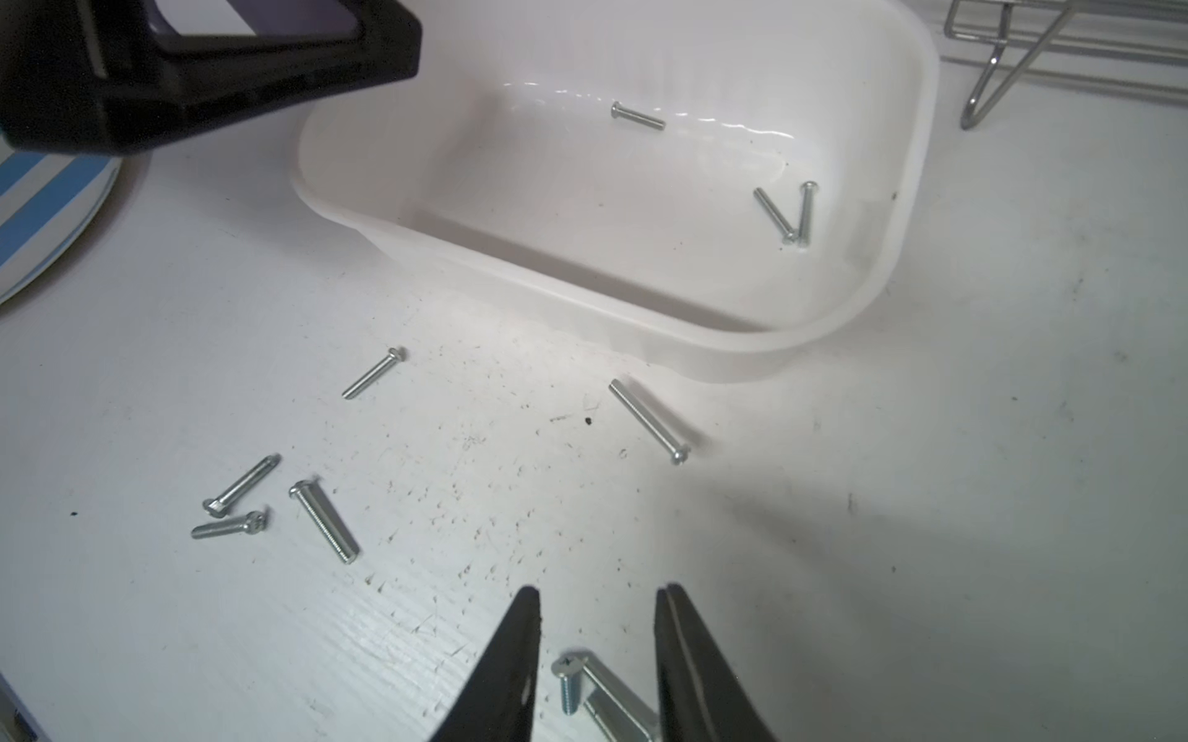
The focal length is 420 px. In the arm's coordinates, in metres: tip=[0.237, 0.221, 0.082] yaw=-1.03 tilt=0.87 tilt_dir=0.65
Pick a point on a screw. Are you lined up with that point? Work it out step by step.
Screw: at (216, 506)
Spot straight below the gripper: (620, 586)
Error right in the image ≈ -0.188 m
Error up in the image ≈ 0.028 m
Image right, in the arm's axes = (cos(yaw), sin(yaw)) = (cos(-1.03), sin(-1.03)) = (0.515, -0.857)
Image up, in the arm's axes = (-sin(yaw), cos(yaw)) = (0.857, 0.515)
Move = error right · image right + error up · image up = -0.188 · (0.515, -0.857) + 0.028 · (0.857, 0.515) = (-0.073, 0.176) m
Goal = tip + move = (0.237, 0.221) + (-0.073, 0.176) = (0.164, 0.397) m
Length of the move = √((-0.073)² + 0.176²) = 0.191 m
Lined up (within 0.02 m)? 0.191 ≥ 0.02, so no
